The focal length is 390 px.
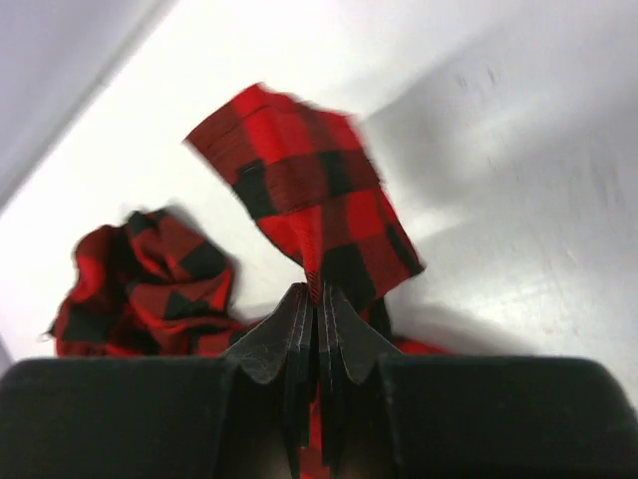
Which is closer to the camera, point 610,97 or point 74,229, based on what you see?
point 610,97

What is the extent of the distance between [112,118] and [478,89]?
0.341 metres

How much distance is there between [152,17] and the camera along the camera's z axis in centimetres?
32.5

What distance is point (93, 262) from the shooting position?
1.404 ft

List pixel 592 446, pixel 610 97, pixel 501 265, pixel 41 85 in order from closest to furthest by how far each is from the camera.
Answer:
pixel 592 446, pixel 610 97, pixel 501 265, pixel 41 85

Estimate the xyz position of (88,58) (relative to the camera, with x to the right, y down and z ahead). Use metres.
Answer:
(-0.220, -0.176, 0.361)

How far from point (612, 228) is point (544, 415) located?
23.2 centimetres

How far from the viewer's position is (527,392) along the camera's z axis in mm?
30

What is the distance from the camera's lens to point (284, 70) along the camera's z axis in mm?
282

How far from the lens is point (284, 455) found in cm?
6.6

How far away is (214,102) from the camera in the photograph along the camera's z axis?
319mm

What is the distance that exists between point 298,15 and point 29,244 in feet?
1.625

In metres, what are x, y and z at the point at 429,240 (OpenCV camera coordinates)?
(0.073, -0.002, 0.262)

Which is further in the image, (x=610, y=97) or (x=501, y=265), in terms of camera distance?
(x=501, y=265)

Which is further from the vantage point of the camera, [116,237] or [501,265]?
[116,237]

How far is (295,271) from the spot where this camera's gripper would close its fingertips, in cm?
17.6

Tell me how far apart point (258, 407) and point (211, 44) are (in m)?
0.325

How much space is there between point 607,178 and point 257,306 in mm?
275

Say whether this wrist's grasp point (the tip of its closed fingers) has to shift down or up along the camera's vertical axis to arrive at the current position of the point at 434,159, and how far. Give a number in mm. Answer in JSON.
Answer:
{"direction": "up", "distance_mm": 73}

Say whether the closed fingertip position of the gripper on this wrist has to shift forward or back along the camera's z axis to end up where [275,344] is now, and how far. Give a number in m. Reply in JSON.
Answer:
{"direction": "back", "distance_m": 0.064}

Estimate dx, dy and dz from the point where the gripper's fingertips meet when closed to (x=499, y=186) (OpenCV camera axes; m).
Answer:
(0.110, -0.054, 0.083)

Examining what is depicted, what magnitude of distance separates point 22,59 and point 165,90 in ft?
0.387

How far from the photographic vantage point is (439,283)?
267 millimetres

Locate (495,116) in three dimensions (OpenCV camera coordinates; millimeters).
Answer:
(102, -74, 224)

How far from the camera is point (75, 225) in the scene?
46.5cm

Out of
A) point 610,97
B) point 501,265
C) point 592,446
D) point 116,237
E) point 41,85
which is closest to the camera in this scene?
point 592,446

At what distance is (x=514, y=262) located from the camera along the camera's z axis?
240mm
